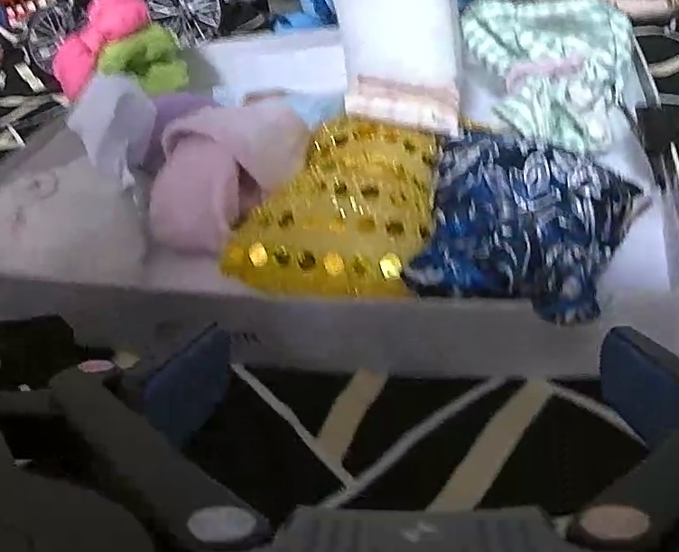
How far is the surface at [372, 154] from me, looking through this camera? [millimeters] ~246 millimetres
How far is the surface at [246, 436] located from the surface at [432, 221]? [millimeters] ~90 millimetres
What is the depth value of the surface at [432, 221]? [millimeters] ~216 millimetres
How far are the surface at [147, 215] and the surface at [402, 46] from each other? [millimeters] ~122 millimetres
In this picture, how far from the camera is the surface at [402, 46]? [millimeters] ~249 millimetres
